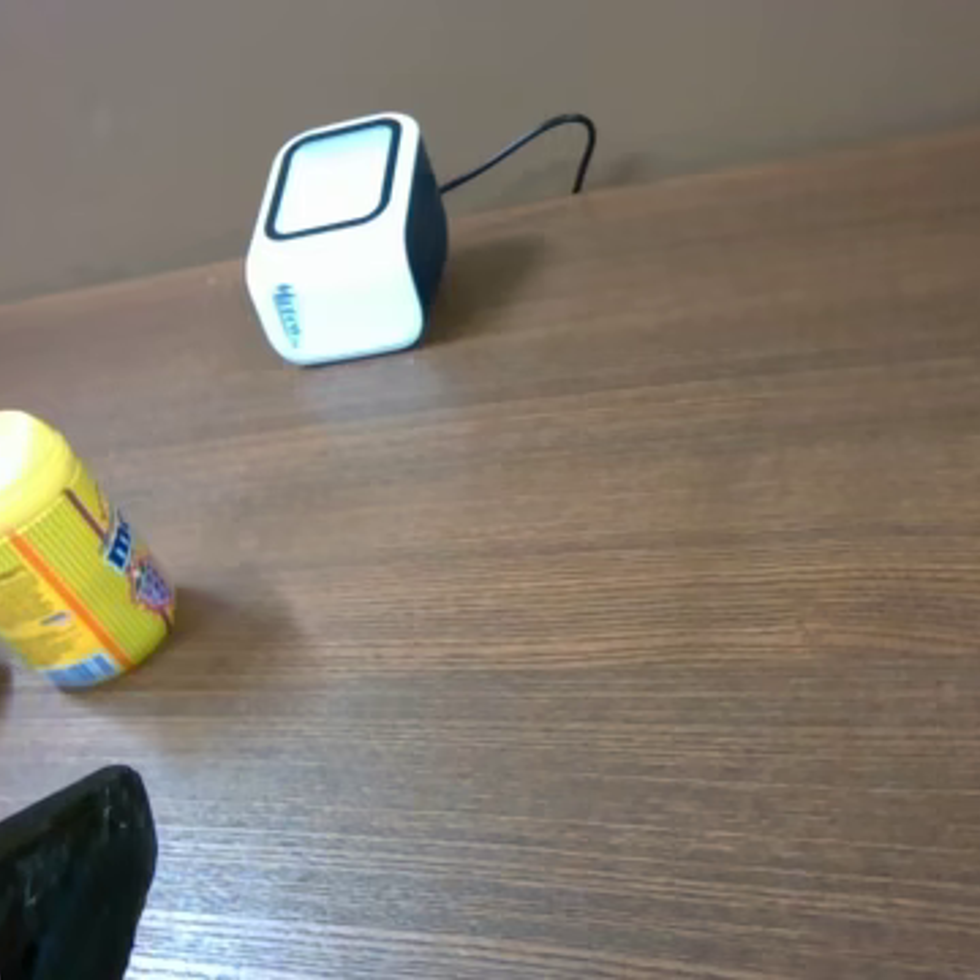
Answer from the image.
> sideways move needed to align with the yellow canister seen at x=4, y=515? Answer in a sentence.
The horizontal offset in the image from the tool tip to the yellow canister seen at x=4, y=515 is 0.182 m to the left.
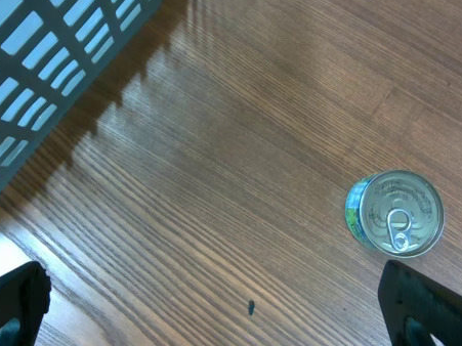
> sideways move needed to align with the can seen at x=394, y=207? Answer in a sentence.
The horizontal offset in the image from the tool tip to the can seen at x=394, y=207 is 0.156 m to the right.
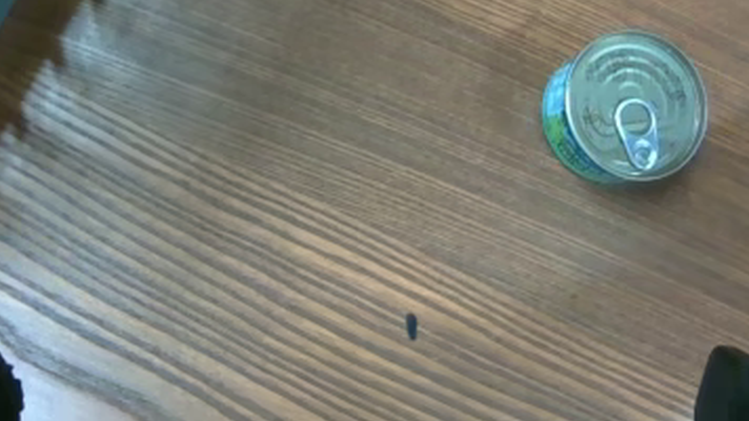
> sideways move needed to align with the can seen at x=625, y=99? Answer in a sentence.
The horizontal offset in the image from the tool tip to the can seen at x=625, y=99 is 0.132 m to the right.
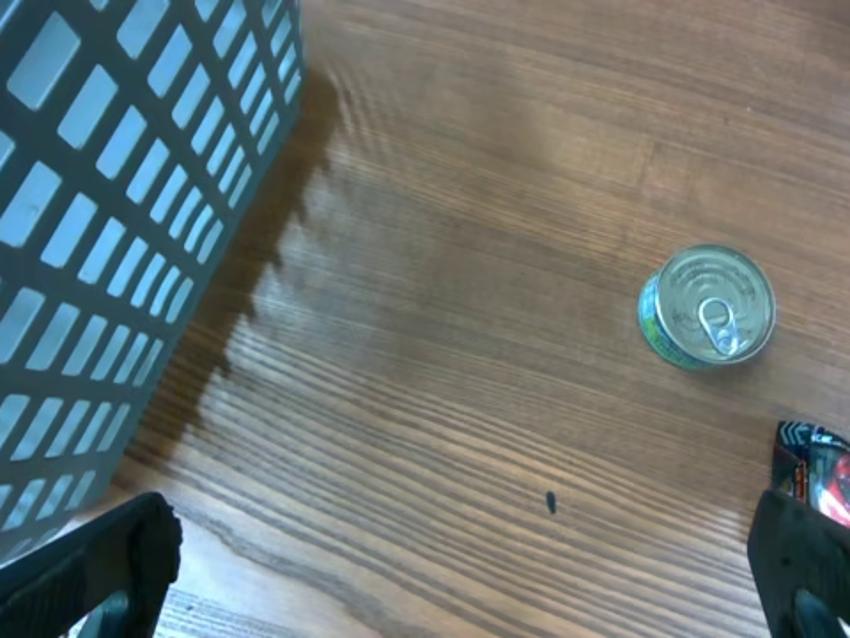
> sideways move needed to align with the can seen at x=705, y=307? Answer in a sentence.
The horizontal offset in the image from the tool tip to the can seen at x=705, y=307 is 0.145 m to the right.
